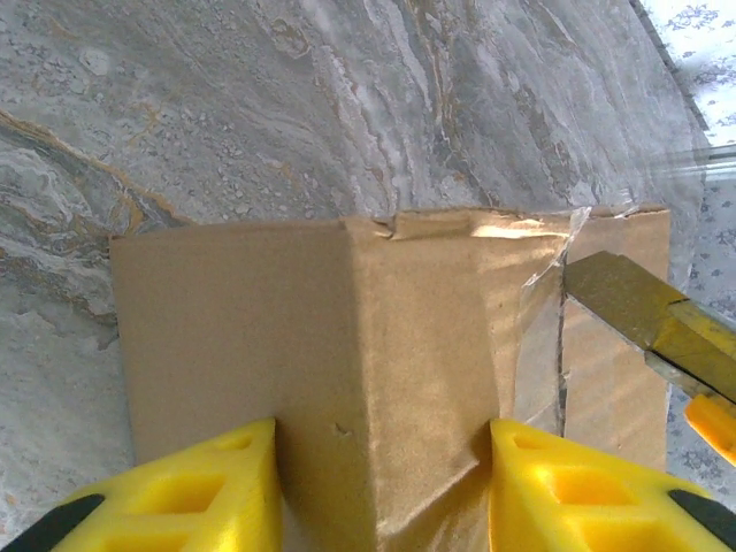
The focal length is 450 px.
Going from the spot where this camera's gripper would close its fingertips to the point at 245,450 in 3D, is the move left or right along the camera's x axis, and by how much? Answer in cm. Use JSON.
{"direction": "left", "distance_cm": 2.3}

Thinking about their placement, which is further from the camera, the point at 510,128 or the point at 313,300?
the point at 510,128

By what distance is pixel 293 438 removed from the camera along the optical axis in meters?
0.085

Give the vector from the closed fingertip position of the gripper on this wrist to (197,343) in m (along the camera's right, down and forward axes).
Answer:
(-0.047, -0.018, 0.024)

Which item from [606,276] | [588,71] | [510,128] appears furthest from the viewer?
[588,71]

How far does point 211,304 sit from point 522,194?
1.055 feet

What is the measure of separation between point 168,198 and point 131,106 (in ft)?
0.132

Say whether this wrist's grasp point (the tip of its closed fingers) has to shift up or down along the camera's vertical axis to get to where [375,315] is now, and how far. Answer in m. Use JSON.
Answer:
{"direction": "up", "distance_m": 0.029}

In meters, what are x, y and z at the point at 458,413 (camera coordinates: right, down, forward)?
(0.016, 0.026, 0.084)

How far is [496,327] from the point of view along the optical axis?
0.306ft

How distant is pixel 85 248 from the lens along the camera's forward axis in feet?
0.595

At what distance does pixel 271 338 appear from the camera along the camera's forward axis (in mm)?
87

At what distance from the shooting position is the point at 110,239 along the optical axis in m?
0.182

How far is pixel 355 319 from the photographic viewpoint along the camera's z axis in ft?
0.226

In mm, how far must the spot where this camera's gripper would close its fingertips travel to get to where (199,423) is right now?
56

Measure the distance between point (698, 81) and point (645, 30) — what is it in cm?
15.0

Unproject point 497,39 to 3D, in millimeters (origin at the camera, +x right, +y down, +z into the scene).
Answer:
(94, -181, 342)

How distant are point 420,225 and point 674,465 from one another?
0.796 metres

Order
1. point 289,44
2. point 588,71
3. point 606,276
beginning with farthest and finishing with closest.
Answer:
point 588,71, point 289,44, point 606,276

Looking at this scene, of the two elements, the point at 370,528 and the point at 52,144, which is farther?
the point at 52,144

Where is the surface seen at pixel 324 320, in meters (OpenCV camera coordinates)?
(-0.008, 0.007, 0.074)

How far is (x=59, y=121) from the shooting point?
0.173 m

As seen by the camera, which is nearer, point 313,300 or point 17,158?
point 313,300

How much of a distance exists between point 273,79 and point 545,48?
27.0 cm

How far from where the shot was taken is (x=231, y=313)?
9.9cm

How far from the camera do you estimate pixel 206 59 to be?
0.678ft
